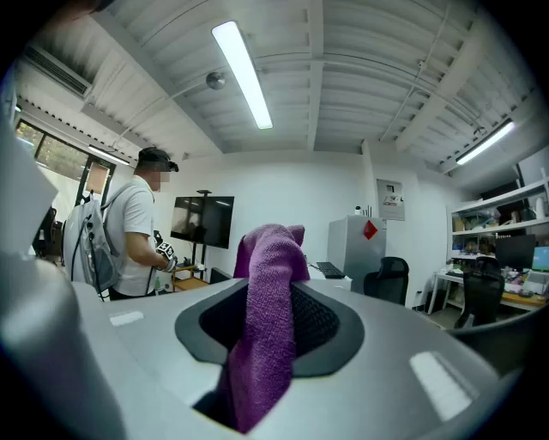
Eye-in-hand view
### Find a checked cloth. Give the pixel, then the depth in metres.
not found

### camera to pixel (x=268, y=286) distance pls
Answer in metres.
0.08 meters

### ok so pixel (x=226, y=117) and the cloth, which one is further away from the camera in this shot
pixel (x=226, y=117)

